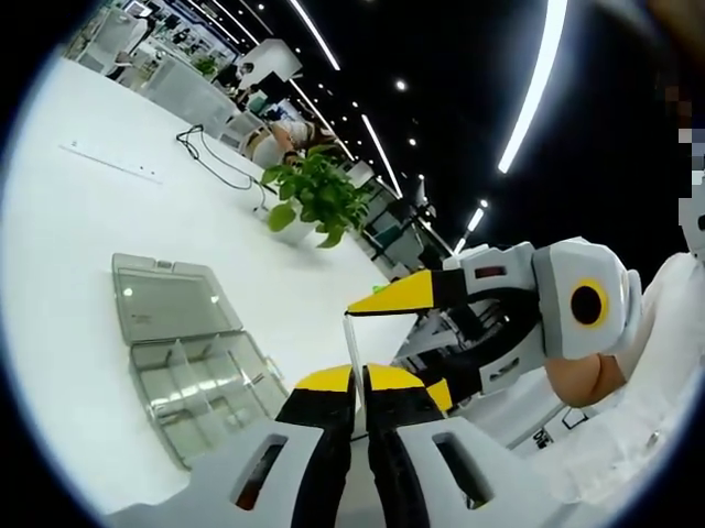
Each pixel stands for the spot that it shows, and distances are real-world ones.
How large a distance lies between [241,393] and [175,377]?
0.283 ft

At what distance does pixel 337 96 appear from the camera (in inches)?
176.09

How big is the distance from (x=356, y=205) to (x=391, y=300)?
0.598 meters

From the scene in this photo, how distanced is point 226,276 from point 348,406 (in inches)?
14.44

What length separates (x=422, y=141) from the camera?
155.12 inches

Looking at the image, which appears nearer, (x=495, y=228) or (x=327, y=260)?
(x=327, y=260)

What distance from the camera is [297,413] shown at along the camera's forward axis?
0.065m

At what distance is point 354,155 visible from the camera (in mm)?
5482

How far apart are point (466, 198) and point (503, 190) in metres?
1.123

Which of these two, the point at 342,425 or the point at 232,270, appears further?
the point at 232,270

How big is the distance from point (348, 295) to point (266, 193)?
1.800 feet

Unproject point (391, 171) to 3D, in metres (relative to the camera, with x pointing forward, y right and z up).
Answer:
(5.295, 0.821, 2.225)

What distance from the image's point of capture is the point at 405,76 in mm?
2735

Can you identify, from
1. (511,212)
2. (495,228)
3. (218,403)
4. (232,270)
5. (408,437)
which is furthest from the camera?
(495,228)

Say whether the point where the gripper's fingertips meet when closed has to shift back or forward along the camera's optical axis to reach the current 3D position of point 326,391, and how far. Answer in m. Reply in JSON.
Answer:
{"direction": "back", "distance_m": 0.034}

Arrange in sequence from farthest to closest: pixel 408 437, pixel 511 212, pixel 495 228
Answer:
pixel 495 228, pixel 511 212, pixel 408 437

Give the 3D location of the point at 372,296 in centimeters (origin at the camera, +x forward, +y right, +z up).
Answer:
(11.9, 0.8, -1.8)

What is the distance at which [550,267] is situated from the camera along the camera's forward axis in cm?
10.5

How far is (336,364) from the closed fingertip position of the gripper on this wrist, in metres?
0.358

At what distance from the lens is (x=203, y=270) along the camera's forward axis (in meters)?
0.281

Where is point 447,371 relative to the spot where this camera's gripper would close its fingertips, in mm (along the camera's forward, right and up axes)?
(-1, 48, -3)

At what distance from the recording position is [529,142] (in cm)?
200.5

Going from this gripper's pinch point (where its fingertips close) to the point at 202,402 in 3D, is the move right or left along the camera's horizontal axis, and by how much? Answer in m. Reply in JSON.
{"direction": "left", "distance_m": 0.167}

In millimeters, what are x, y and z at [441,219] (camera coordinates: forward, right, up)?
(5497, 2090, 1083)

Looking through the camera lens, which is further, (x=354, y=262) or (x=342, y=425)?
(x=354, y=262)

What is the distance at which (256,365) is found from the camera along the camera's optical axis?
9.56 inches

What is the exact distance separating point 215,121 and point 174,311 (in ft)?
3.607
